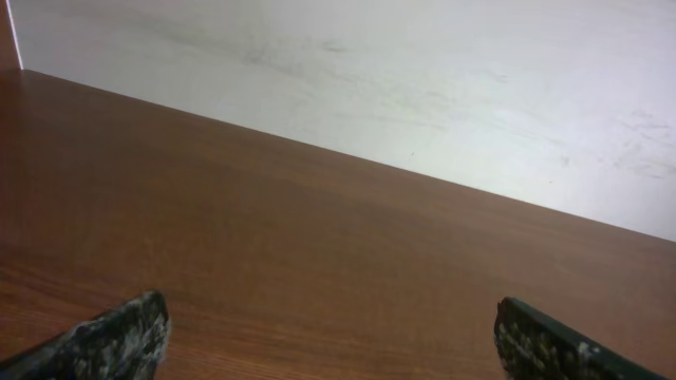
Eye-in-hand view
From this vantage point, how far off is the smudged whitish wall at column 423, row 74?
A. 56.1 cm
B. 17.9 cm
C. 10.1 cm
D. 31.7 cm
A
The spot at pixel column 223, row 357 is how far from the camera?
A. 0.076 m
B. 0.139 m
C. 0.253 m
C
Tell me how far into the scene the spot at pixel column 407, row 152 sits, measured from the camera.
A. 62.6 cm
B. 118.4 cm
A
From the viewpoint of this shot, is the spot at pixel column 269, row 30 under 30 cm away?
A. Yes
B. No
B
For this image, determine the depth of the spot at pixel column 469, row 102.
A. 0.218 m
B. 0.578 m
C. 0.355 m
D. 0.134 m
B
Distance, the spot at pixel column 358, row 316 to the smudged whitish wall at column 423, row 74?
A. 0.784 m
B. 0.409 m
B
